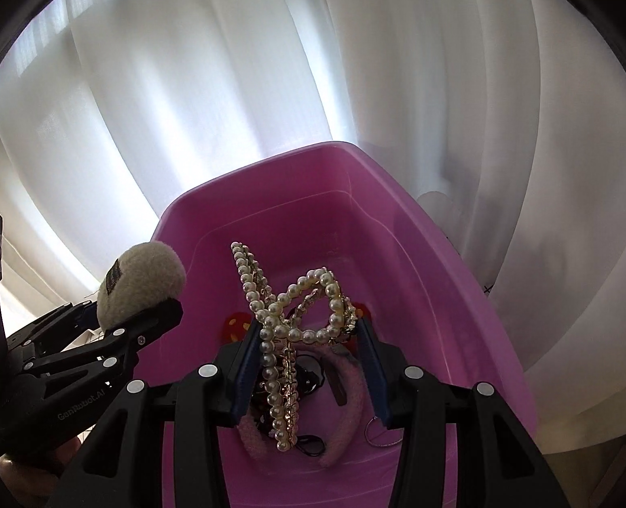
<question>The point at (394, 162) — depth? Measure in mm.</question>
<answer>344mm</answer>
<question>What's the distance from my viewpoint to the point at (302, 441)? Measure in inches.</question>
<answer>9.0in</answer>
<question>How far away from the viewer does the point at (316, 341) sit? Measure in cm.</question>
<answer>10.6cm</answer>
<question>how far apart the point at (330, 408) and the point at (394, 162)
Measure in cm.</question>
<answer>35.0cm</answer>
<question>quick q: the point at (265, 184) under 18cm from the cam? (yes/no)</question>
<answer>No</answer>
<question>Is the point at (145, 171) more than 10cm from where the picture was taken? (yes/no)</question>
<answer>Yes</answer>
